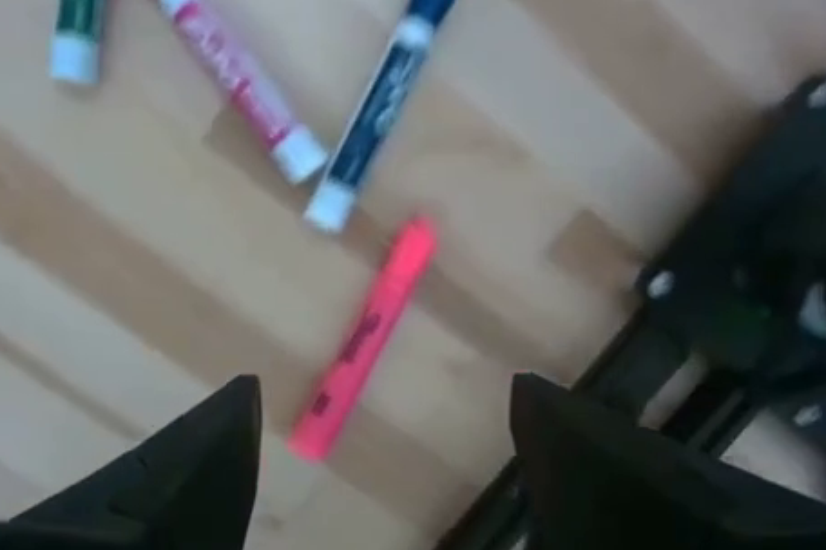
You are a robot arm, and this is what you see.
Discarding the one that sits higher in the picture, which of the pink marker near (232,66) or the red marker near (337,395) is kept?
Answer: The red marker.
A horizontal line sweeps down the photo from the top edge. Which of the red marker near (337,395) or the pink marker near (232,66) does it touch first?
Answer: The pink marker.
From the wrist camera's view, which side of the pink marker near (232,66) faces away from the gripper: left or right?
Answer: Left.
